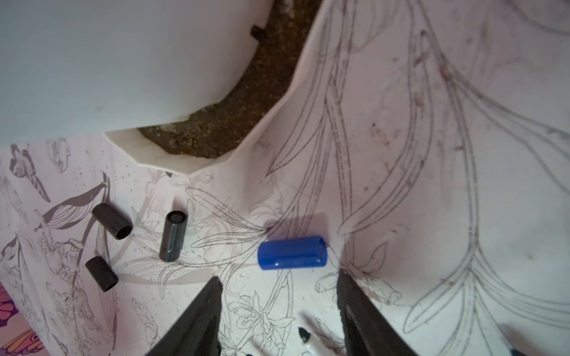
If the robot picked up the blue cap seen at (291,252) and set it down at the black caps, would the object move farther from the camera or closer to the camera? farther
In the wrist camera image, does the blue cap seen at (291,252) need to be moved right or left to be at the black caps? left
